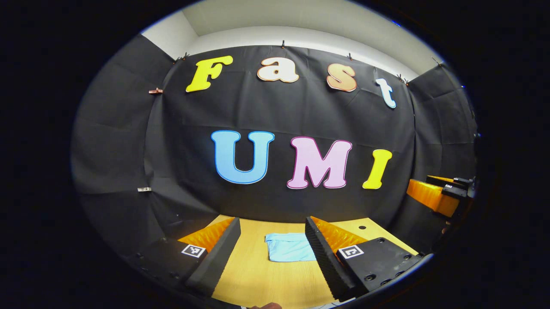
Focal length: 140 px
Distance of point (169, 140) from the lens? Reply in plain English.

About 719 millimetres from the camera.

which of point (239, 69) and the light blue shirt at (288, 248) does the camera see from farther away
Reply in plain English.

Point (239, 69) lies farther out.

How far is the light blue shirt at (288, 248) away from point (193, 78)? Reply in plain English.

It's about 1278 millimetres.

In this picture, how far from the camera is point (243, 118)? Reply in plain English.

Estimated at 699 millimetres.

